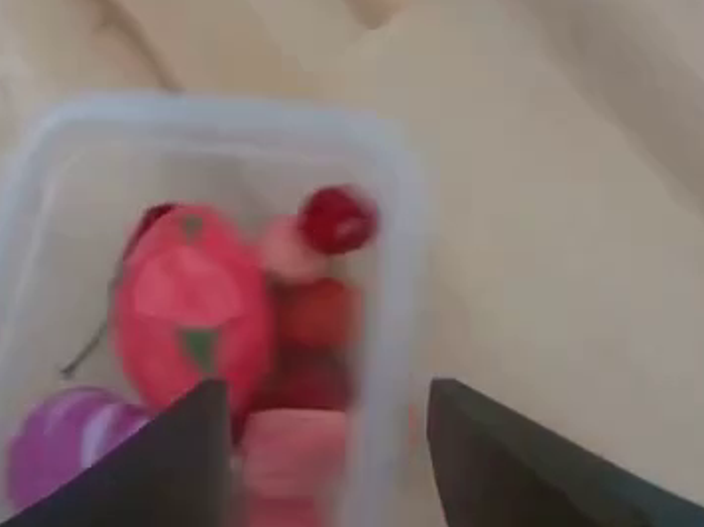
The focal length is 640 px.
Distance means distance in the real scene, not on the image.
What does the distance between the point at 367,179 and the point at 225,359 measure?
0.061 metres

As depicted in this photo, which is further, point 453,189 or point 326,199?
point 453,189

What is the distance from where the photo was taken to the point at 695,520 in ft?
0.212

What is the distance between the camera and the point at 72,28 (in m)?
0.255

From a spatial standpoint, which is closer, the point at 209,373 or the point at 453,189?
the point at 209,373

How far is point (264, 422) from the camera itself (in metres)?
0.165

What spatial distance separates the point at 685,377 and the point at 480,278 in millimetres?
66

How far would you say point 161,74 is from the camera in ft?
0.805

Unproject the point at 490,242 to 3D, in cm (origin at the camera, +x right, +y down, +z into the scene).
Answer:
(4.5, -0.7, 21.8)

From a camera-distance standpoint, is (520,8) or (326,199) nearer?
(326,199)

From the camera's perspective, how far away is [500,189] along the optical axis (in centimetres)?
22.4

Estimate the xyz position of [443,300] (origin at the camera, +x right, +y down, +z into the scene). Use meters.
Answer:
(0.029, 0.012, 0.213)

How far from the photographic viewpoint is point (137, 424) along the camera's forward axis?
0.532 feet

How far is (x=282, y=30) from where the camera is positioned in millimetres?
248

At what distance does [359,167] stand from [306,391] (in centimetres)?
6.2

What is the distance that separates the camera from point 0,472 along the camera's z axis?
0.665ft

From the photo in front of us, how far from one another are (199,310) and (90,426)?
0.043 meters
